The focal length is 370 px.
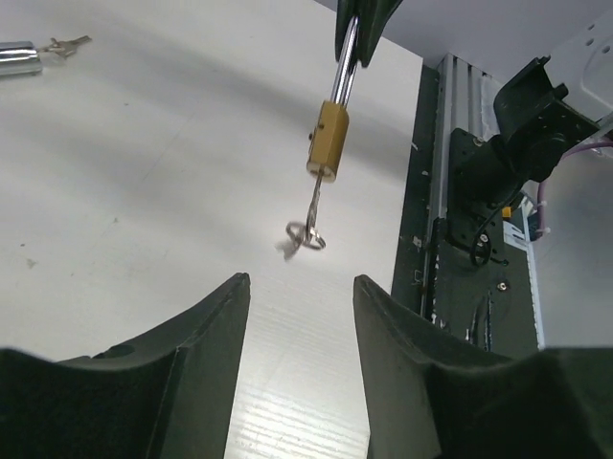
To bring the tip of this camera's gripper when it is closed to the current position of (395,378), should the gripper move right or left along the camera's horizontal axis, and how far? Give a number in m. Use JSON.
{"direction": "right", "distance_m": 0.023}

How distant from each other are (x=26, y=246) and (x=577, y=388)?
313 millimetres

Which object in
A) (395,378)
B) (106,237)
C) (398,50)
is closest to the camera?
(395,378)

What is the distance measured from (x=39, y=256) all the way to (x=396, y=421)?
27.0 centimetres

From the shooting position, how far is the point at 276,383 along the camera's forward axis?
267mm

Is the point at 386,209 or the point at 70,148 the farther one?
the point at 386,209

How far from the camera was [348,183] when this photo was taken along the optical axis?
39.6 cm

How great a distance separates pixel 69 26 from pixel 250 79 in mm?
187

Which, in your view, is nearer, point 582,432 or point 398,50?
point 582,432

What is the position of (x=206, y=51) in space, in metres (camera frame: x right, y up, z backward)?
(-0.118, 0.212, -0.425)

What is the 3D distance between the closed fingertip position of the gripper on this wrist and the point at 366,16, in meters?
0.114

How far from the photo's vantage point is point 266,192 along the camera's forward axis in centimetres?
35.1

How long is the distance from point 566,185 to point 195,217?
0.532 meters

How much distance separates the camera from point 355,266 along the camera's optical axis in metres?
0.344

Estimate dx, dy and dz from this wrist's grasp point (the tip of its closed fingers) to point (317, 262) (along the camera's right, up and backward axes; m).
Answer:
(0.012, -0.006, -0.183)

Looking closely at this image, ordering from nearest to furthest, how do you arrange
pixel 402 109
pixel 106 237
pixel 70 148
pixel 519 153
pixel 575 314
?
pixel 106 237, pixel 70 148, pixel 519 153, pixel 575 314, pixel 402 109

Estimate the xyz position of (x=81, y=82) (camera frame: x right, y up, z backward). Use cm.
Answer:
(-21.2, 14.2, -34.3)

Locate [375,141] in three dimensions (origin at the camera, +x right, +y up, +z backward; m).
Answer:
(0.081, 0.114, -0.449)

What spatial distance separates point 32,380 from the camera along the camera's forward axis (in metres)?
0.038

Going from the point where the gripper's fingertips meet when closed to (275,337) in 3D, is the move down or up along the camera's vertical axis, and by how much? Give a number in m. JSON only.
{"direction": "down", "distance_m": 0.059}

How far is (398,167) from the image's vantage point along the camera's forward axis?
438mm

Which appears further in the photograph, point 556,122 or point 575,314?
point 575,314

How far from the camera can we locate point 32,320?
0.235 metres

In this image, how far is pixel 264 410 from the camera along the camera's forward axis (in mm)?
255

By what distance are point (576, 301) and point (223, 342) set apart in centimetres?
45.8

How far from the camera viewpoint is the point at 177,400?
71 millimetres

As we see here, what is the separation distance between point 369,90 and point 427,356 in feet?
1.582
